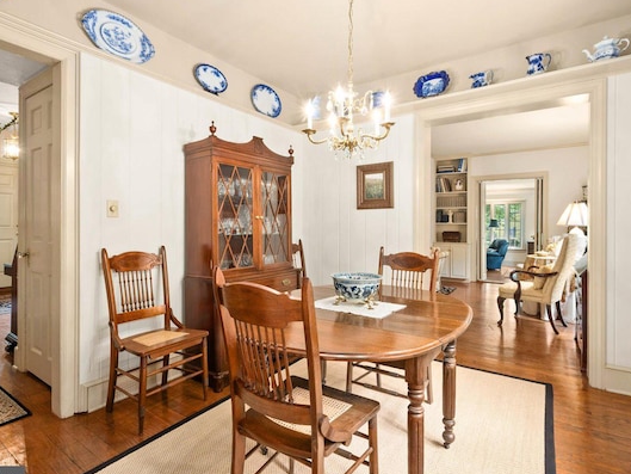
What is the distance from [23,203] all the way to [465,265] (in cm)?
703

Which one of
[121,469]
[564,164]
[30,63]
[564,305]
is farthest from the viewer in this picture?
[564,164]

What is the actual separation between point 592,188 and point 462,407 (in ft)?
6.01

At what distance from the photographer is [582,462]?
171cm

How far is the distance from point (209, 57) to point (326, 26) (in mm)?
1111

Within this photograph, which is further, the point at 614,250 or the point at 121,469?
the point at 614,250

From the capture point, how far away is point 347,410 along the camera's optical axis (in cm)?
136

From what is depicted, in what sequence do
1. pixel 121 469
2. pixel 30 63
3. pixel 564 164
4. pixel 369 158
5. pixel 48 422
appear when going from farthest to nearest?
pixel 564 164, pixel 369 158, pixel 30 63, pixel 48 422, pixel 121 469

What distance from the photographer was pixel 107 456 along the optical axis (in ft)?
5.97

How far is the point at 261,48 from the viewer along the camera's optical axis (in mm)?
3041

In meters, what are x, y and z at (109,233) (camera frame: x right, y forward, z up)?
(-1.36, 2.39, 0.02)

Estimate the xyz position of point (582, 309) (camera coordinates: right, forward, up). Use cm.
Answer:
(222, 289, -60)

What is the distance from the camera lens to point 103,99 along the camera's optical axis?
92.6 inches

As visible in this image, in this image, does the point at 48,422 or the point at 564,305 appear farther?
the point at 564,305

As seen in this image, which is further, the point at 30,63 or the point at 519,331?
the point at 519,331

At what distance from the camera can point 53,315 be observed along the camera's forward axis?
2.33 metres

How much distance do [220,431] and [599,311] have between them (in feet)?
8.85

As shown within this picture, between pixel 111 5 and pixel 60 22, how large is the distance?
0.40 meters

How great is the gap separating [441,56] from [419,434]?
9.84 feet

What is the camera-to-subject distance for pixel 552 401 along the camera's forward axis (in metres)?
2.31

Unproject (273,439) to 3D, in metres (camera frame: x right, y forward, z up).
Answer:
(-0.14, 1.23, -0.70)

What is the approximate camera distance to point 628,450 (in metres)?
1.79

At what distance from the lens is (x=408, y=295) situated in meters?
2.18
